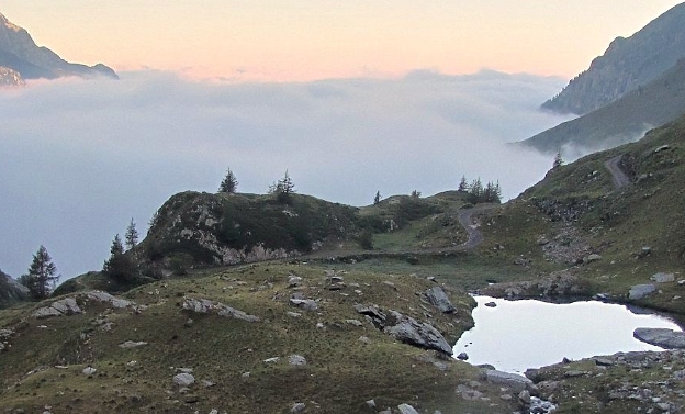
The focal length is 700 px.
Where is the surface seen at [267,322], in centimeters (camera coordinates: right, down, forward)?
(-564, 860, 5077)

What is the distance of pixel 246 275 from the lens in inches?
2773

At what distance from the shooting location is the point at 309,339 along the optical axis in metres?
49.5

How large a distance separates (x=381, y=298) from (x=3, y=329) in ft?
105

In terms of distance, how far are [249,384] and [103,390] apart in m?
8.73

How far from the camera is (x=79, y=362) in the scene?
46.3m

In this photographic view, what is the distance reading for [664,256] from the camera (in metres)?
75.7

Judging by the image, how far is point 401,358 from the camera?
47830 mm

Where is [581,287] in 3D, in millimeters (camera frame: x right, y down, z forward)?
(25192, 8751, 75740)

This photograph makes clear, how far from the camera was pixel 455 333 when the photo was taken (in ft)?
205

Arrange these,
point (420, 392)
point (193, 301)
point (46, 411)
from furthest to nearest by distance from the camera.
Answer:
point (193, 301), point (420, 392), point (46, 411)

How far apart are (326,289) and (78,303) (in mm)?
21625

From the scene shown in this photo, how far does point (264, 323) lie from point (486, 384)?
16.2 metres

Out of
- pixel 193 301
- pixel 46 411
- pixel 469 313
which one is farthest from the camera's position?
pixel 469 313

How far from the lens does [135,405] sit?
3852 cm

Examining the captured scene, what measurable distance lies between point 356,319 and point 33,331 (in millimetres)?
25928

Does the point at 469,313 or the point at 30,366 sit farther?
the point at 469,313

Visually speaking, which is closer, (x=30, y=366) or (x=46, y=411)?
(x=46, y=411)

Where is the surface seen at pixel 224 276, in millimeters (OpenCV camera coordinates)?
(-12725, 7519, 73476)

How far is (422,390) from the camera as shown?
144 ft

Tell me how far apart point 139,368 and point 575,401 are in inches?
1083

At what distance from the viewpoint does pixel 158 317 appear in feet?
167

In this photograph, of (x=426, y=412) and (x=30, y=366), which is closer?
(x=426, y=412)
